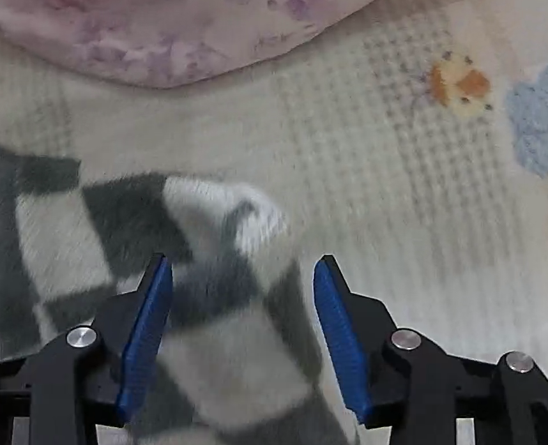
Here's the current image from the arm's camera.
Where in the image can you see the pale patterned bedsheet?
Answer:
x=527, y=165
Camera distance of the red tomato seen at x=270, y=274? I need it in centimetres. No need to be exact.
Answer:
not in this picture
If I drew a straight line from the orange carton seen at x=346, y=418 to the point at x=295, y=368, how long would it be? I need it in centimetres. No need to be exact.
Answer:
not in frame
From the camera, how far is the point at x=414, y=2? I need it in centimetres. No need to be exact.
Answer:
19 cm
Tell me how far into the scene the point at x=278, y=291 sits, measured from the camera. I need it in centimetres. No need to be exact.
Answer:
19 cm
